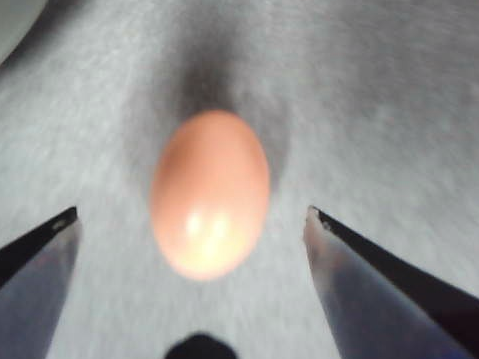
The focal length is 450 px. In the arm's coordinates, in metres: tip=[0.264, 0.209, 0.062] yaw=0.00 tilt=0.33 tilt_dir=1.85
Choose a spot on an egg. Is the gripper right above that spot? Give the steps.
Egg: pixel (212, 193)
Spot straight below the gripper: (197, 207)
Error right in the image: about 0.005 m
Error up in the image: about 0.005 m
Image right, in the arm's axes = (cos(yaw), sin(yaw)) = (cos(0.00), sin(0.00)) = (1.000, 0.000)
Image up, in the arm's axes = (-sin(yaw), cos(yaw)) = (0.000, 1.000)
Move = error right * image right + error up * image up = 0.005 * (1.000, 0.000) + 0.005 * (0.000, 1.000) = (0.005, 0.005) m
Goal = tip + move = (0.264, 0.209) + (0.005, 0.005) = (0.269, 0.214) m
Length of the move = sqrt(0.005^2 + 0.005^2) = 0.007 m
Lined up (within 0.02 m)? 0.007 < 0.02, so yes
